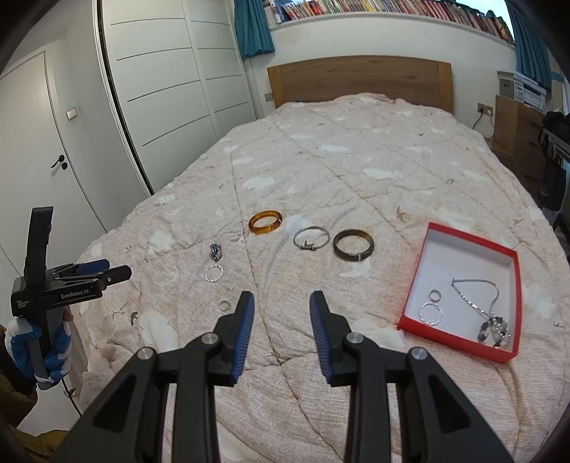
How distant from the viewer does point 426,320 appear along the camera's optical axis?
248 millimetres

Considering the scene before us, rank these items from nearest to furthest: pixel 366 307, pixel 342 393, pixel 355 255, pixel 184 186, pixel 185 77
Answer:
pixel 342 393, pixel 366 307, pixel 355 255, pixel 184 186, pixel 185 77

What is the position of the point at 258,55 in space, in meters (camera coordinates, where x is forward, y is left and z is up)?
(1.500, 0.222, 1.729)

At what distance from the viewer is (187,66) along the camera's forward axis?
1061mm

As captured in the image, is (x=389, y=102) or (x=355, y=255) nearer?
(x=355, y=255)

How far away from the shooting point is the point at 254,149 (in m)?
0.911

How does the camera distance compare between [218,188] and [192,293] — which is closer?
[192,293]

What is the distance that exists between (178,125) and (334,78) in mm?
1258

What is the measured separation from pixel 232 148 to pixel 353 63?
1.252 metres

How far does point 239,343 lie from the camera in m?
0.079

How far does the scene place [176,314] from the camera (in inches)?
13.74

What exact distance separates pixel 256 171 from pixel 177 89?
1.030 meters

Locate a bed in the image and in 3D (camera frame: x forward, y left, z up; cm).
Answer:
(356, 171), at (60.2, -22.1, 20.4)

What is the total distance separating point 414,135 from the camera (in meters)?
0.800

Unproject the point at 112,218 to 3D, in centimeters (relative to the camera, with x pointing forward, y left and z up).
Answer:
(129.9, 130.1, 17.0)

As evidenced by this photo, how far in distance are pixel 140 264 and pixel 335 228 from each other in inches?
18.52

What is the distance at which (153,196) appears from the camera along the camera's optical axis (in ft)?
2.650

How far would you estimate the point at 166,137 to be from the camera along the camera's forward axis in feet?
3.663
